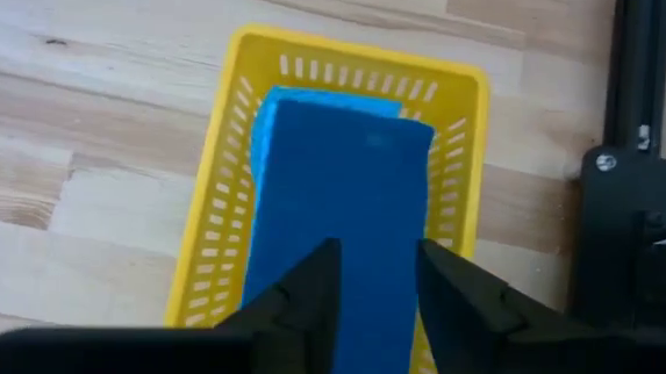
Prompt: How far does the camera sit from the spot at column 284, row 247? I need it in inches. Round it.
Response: approx. 6 in

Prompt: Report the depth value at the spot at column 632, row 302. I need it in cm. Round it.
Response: approx. 18 cm

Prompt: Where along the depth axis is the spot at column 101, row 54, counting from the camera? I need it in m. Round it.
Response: approx. 0.22 m

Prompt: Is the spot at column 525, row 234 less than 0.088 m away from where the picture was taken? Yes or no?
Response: no

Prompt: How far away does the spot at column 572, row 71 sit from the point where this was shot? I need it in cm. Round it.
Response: approx. 25 cm

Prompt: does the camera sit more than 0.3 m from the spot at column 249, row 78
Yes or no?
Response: no

